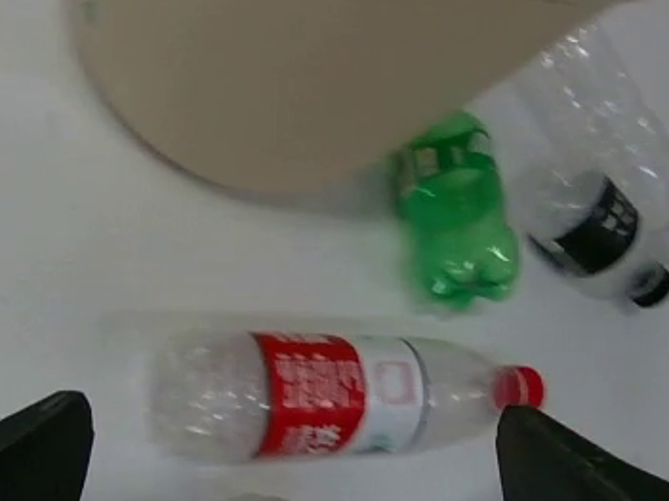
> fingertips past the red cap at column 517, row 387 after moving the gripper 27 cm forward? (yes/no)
Yes.
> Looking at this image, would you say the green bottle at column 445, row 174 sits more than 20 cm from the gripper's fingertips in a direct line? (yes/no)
Yes.
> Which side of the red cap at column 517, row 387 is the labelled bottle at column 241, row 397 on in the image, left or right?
left
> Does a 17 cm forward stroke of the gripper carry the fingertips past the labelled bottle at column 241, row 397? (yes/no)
Yes.
